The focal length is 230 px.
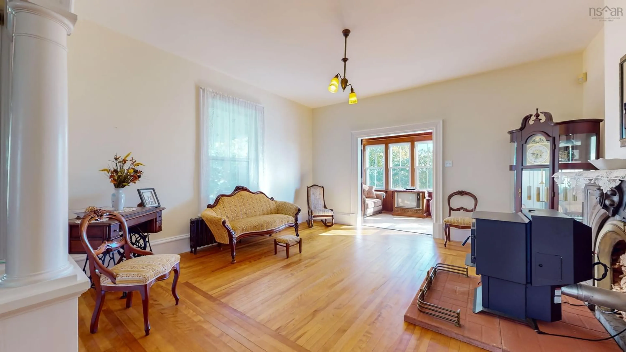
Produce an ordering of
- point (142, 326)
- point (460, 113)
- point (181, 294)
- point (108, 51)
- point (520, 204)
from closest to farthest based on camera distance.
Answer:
point (142, 326) < point (181, 294) < point (108, 51) < point (520, 204) < point (460, 113)

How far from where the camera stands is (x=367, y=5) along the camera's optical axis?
2.40 meters

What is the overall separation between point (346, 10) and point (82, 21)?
9.87 feet

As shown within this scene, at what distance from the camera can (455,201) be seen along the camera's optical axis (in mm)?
4398

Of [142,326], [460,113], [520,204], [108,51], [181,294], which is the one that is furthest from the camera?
[460,113]

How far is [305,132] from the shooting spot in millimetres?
6129

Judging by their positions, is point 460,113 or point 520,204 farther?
point 460,113

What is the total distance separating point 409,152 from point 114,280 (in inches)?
296

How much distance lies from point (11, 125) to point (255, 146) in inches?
141

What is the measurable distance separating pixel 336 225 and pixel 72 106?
4915 mm

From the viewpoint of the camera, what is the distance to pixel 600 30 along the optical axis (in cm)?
282

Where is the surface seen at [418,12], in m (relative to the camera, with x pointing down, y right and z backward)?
(-1.77, 1.14, -2.52)

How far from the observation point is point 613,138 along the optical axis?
1889 millimetres

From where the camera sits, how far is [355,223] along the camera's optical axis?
18.4 ft

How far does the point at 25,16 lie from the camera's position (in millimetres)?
1124

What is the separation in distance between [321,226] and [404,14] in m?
4.30

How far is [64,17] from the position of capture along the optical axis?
1.22 meters

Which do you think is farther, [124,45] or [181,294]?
[124,45]

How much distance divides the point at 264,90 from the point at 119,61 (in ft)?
8.09

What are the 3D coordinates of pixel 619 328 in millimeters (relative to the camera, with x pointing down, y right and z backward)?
(1063, 2137, -1622)

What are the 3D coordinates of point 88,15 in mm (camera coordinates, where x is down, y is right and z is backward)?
(-1814, -2533, -2627)

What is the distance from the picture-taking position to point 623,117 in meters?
1.68

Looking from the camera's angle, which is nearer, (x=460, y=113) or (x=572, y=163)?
(x=572, y=163)
